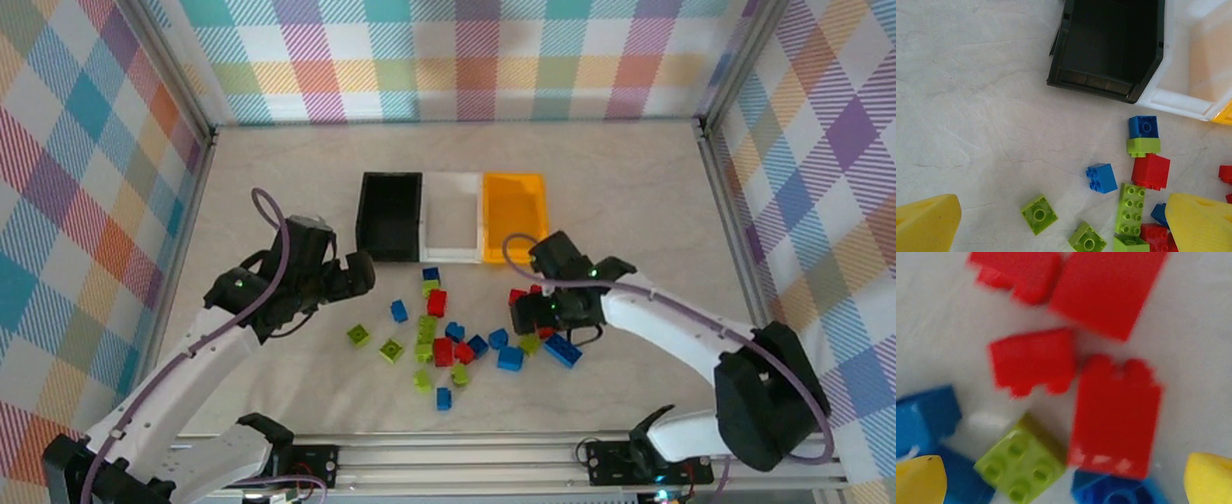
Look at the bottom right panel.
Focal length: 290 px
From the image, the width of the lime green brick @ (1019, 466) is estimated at 1.4 inches.
